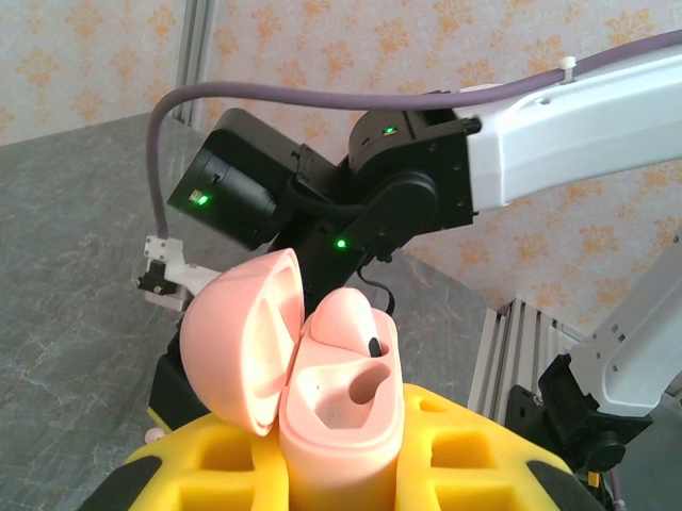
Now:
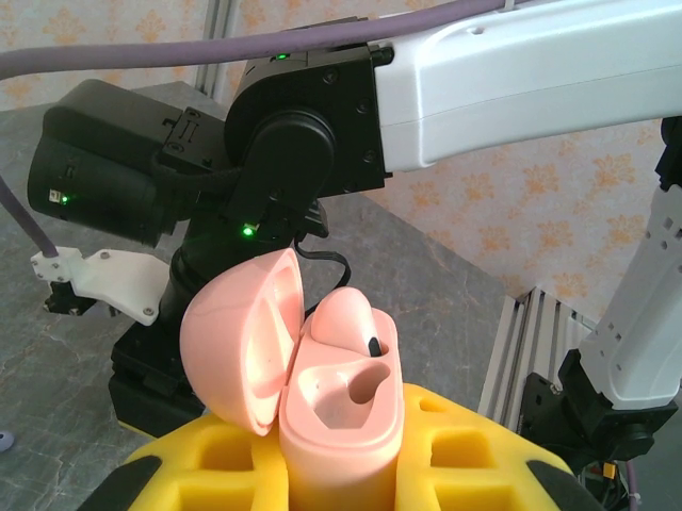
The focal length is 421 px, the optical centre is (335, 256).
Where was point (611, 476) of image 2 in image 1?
[595, 484]
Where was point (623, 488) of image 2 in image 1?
[608, 495]
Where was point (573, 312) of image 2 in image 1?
[554, 321]
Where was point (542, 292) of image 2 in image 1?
[523, 302]
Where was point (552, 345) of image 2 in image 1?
[534, 355]
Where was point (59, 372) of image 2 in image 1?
[40, 417]
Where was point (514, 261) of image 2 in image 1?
[493, 273]
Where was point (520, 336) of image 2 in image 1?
[503, 349]
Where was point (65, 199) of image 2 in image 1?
moved
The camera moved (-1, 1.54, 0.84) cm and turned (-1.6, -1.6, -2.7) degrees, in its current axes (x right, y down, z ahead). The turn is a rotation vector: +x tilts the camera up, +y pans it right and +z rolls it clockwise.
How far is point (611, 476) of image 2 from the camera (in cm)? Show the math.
In image 1: (595, 484)
Lens distortion: small
Corrected for the turn = (595, 484) rotated by (1.6, 1.6, 2.7) degrees = (597, 485)
Parallax in x = 597 - 611 = -14 px
Pixels from centre = 597 - 335 = 262 px
Depth = (focal length · move right - pixels from centre · move ahead) / parallax = (421 · (-1) - 262 · 0.84) / (-14) = (-421 - 220.08) / (-14) = -641.08 / (-14) = 45.8 cm
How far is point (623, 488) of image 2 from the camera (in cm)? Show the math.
In image 1: (608, 495)
Lens distortion: small
Corrected for the turn = (608, 495) rotated by (1.6, 1.6, 2.7) degrees = (609, 497)
Parallax in x = 609 - 623 = -14 px
Pixels from centre = 609 - 335 = 274 px
Depth = (focal length · move right - pixels from centre · move ahead) / parallax = (421 · (-1) - 274 · 0.84) / (-14) = (-421 - 230.16) / (-14) = -651.16 / (-14) = 46.5 cm
